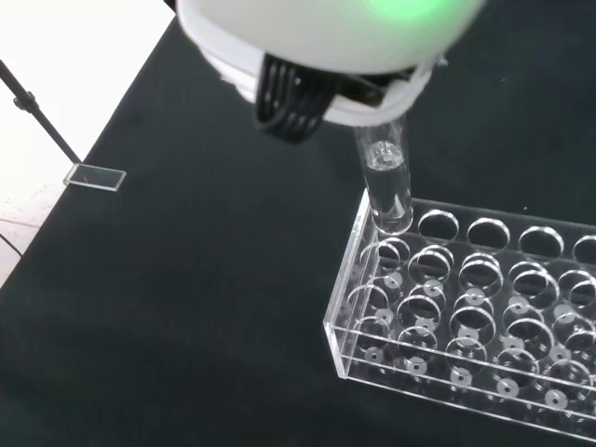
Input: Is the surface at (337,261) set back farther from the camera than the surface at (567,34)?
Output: nope
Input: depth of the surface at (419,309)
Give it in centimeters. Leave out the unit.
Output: 30.7
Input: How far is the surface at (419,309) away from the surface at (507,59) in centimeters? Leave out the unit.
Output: 24.3
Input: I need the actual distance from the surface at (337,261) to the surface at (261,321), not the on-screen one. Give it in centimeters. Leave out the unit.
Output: 6.3
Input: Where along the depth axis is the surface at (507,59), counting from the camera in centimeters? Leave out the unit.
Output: 44.5
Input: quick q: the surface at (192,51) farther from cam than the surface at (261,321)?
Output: yep
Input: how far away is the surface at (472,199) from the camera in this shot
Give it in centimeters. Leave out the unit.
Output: 37.8
